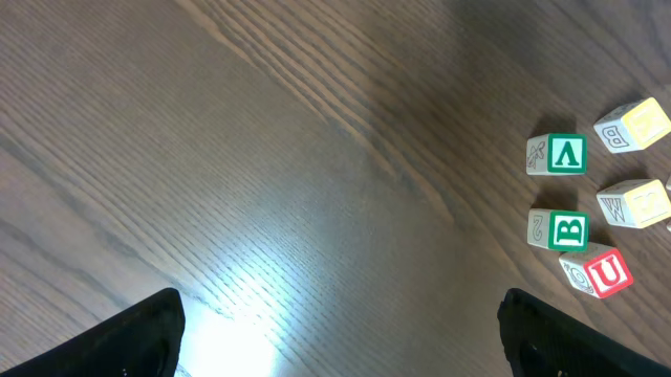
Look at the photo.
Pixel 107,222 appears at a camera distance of 0.29 metres.
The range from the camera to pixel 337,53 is 0.29 metres.
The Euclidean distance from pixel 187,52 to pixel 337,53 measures 0.13 metres.
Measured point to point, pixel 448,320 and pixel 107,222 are 0.31 metres apart.
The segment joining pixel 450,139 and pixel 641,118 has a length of 0.14 metres.
